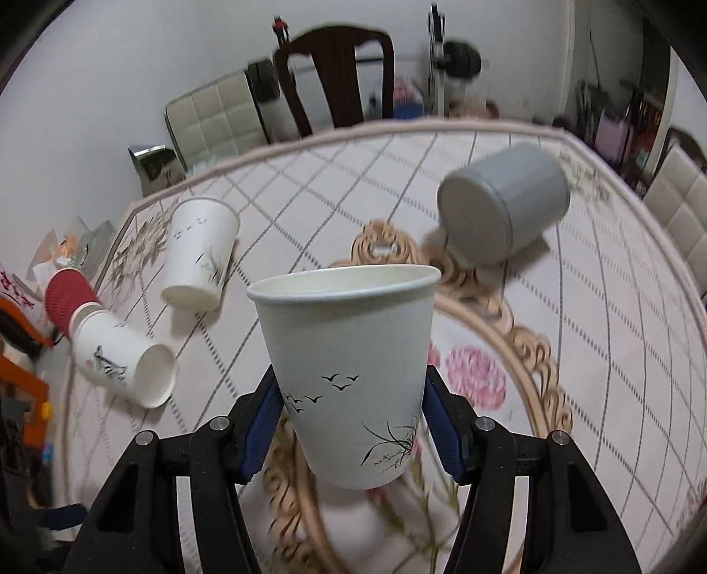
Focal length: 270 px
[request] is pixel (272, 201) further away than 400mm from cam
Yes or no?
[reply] no
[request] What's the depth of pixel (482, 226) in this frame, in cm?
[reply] around 17.5cm
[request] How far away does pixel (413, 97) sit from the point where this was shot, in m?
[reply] around 1.414m
